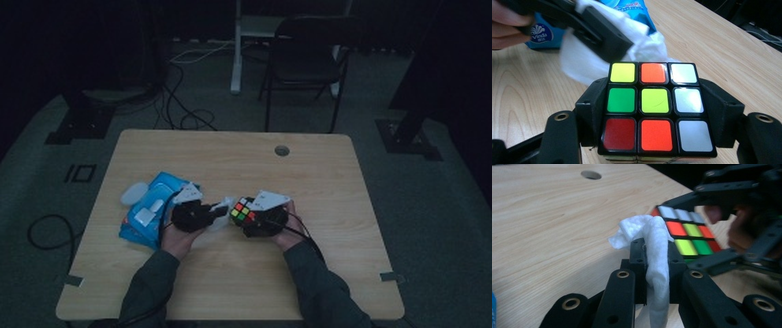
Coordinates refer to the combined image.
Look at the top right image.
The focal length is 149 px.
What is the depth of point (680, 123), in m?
0.07
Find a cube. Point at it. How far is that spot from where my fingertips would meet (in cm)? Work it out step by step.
Where the fingertips would meet: at (648, 90), depth: about 11.2 cm
Cube: at (656, 110), depth: about 7.0 cm
Ahead = object depth - fingertip depth = 7.0 - 11.2 = -4.2 cm
Right of the fingertips: about 0.1 cm
Down from the fingertips: about 0.7 cm
Total distance = sqrt(ahead^2 + right^2 + down^2) = sqrt((-4.2)^2 + 0.1^2 + 0.7^2) = 4.3 cm
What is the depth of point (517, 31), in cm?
13.0
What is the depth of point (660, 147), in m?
0.06
